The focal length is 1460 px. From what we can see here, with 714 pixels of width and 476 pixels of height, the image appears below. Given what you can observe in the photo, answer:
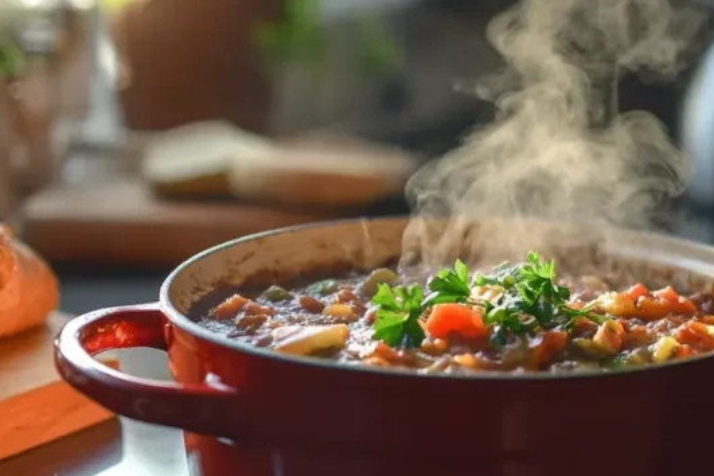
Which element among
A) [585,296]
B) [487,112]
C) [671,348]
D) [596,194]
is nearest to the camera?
[671,348]

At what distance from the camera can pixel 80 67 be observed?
5.94ft

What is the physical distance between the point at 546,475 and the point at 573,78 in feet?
3.39

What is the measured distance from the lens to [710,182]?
200cm

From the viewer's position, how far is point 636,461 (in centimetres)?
72

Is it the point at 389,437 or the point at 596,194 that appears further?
the point at 596,194

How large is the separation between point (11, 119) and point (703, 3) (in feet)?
5.30

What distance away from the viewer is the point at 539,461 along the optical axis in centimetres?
70

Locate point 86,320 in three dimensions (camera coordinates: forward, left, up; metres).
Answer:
(0.84, 0.15, -0.05)

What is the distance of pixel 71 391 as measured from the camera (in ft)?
3.45

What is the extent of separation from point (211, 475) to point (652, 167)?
1396 mm

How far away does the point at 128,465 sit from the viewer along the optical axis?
1.02 m

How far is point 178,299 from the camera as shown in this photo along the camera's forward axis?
0.87 meters

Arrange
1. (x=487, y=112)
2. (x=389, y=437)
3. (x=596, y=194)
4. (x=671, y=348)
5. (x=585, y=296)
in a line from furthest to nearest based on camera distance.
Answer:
(x=487, y=112)
(x=596, y=194)
(x=585, y=296)
(x=671, y=348)
(x=389, y=437)

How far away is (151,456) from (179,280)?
219mm

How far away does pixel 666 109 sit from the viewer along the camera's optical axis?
2480 millimetres

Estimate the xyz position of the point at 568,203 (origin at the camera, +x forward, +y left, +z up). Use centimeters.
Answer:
(149, -22, 4)

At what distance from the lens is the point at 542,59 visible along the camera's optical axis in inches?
67.4

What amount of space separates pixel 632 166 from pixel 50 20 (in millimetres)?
746

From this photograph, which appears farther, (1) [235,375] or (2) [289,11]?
(2) [289,11]

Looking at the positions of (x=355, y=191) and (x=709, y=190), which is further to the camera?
(x=709, y=190)

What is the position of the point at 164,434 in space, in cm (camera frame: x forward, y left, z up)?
(109, 14, -15)

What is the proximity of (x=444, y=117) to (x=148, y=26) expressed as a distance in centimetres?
64
